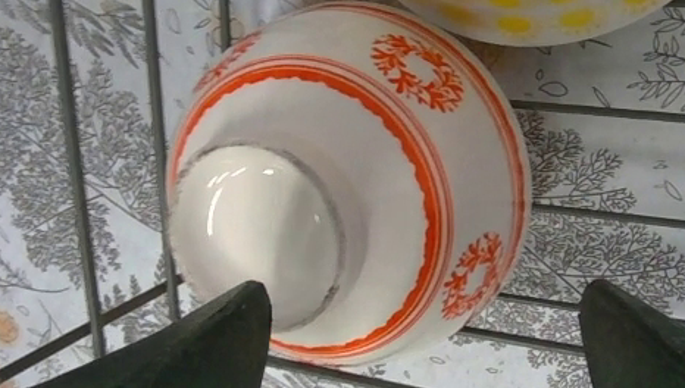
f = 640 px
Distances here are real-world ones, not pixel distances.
Query: Between pixel (396,232) and pixel (399,291), how far is it?
Result: 1.7 cm
Query: how far between pixel (553,15) and pixel (324,334)
Result: 9.8 cm
Query: Camera distance of pixel (153,103)?
Result: 26.1 cm
Query: How much distance separates the camera from pixel (357,263)?
Result: 15.0 cm
